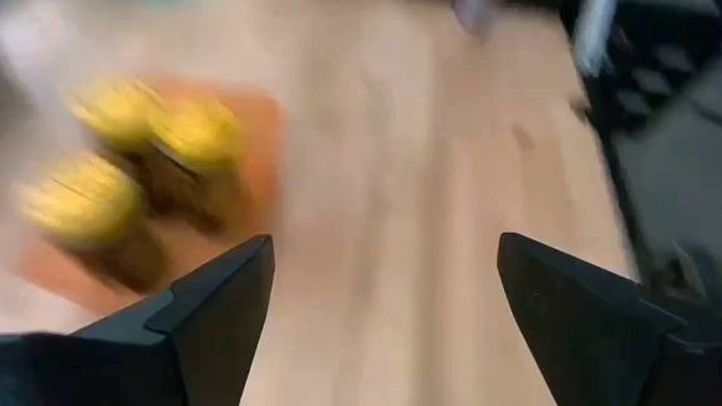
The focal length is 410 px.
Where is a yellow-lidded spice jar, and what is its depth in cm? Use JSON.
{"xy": [81, 204], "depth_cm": 21.6}
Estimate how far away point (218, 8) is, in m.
0.538
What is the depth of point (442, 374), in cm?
28.7
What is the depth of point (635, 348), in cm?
6.2
